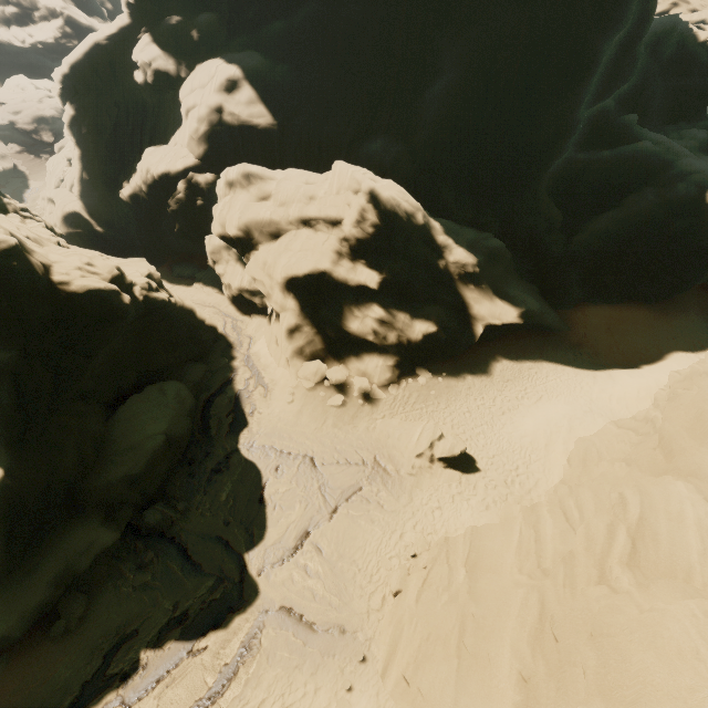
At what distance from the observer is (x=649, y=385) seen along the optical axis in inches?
870

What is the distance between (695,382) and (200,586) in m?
22.5

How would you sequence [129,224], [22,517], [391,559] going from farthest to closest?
1. [129,224]
2. [391,559]
3. [22,517]

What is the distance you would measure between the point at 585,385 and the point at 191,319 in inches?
1059

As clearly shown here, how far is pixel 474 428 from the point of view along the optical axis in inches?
819

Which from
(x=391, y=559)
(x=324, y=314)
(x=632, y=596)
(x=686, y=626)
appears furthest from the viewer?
(x=324, y=314)

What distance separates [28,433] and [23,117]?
72.5 m

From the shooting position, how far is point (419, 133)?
30.6 meters

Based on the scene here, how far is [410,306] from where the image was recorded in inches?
963

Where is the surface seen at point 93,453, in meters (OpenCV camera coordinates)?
(-10.91, 4.15, 14.82)

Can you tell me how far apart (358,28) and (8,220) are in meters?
32.5

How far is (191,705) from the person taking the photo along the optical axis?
10594 mm

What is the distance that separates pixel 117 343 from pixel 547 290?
1317 inches

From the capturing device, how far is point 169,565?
13.7 meters

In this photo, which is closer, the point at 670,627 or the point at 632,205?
the point at 670,627

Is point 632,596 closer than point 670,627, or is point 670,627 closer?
point 670,627

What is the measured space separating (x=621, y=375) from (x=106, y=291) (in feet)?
100

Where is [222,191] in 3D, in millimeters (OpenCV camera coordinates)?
(-9356, -11567, 25266)

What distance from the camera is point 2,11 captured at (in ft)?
222

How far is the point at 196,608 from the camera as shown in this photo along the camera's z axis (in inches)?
495

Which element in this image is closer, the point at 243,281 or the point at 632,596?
the point at 632,596

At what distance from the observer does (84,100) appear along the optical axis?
34031mm

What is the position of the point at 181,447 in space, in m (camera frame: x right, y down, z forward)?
(-8.45, 4.59, 17.39)
